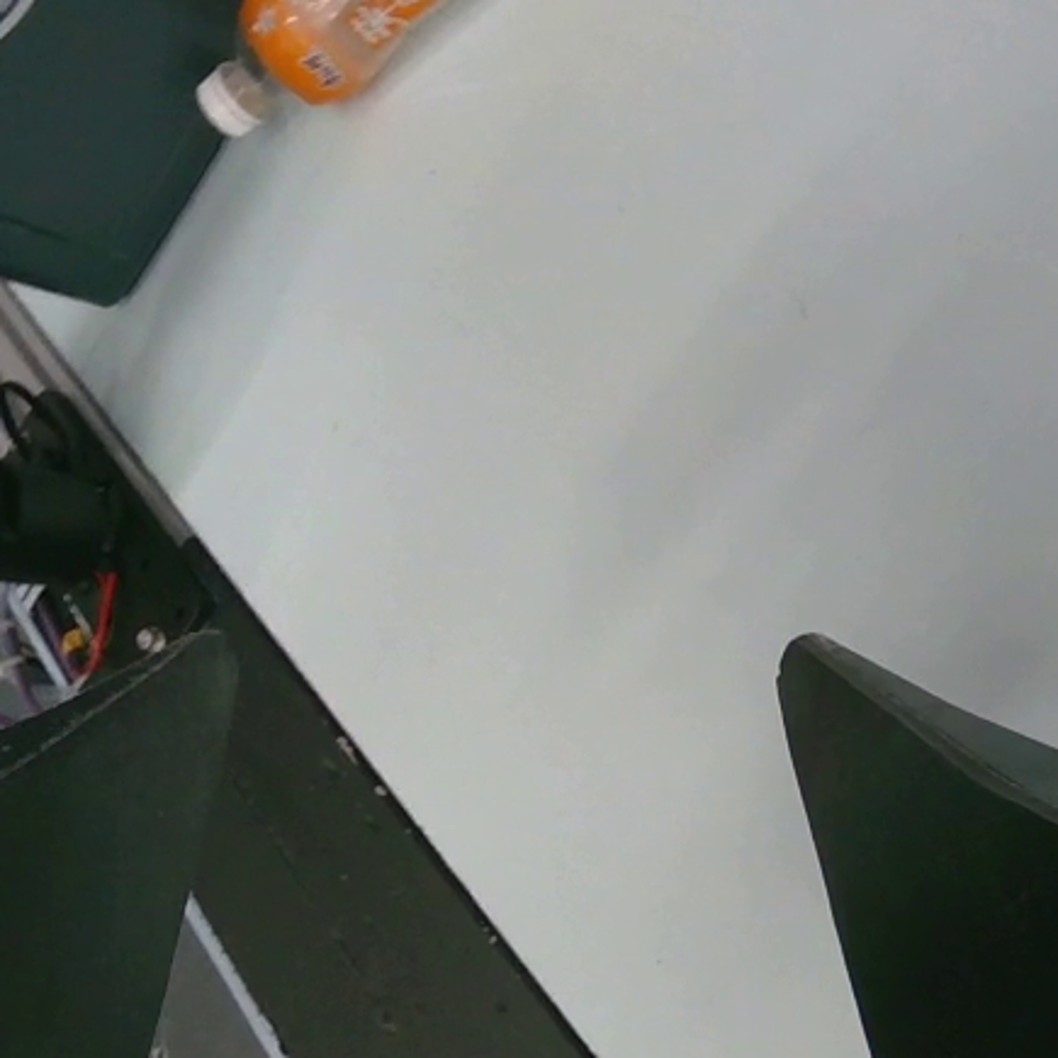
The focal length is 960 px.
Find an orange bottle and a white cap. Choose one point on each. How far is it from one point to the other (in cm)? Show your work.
Orange bottle: pixel (324, 13), depth ~ 40.9 cm
White cap: pixel (234, 98), depth ~ 45.1 cm
Difference across the image ~ 5.4 cm
Depth difference = 45.1 - 40.9 = 4.2 cm
Distance = sqrt(difference across the image**2 + depth difference**2) = sqrt(5.4**2 + 4.2**2) = 6.8 cm
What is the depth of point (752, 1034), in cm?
31.7
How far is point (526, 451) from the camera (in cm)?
39.0
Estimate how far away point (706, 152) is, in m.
0.363
